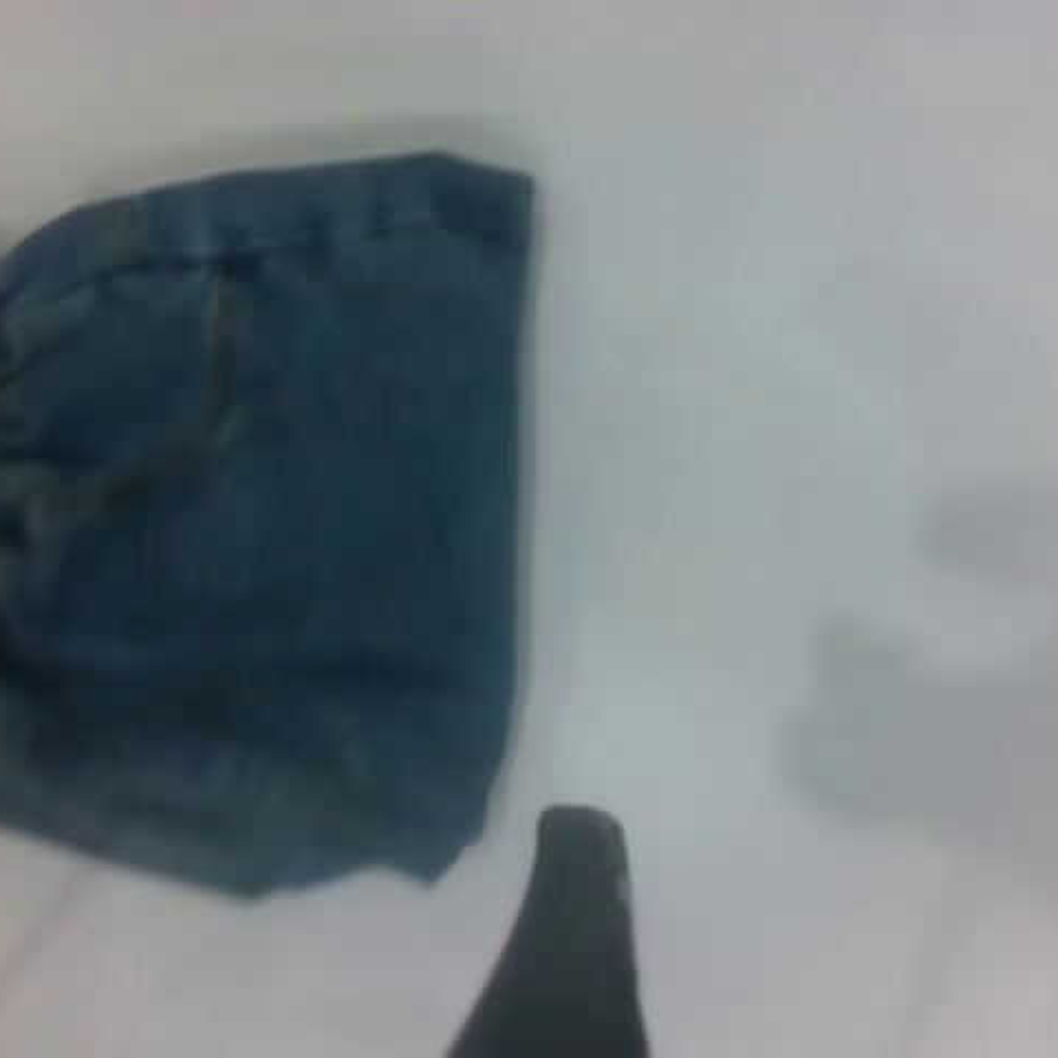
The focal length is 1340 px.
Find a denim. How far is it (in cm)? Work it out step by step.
Position in the image: (146, 516)
Endpoints: (136, 865), (160, 189)
Span in the image = √((160 - 136)² + (865 - 189)²) = 676 px
Physical span ≈ 24.0 cm
Distance from the camera = focal length · physical span / span in the image = 1340 · 24.0 / 676 = 47.6 cm
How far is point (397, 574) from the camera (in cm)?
43.8
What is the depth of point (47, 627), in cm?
46.5
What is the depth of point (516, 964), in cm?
9.7
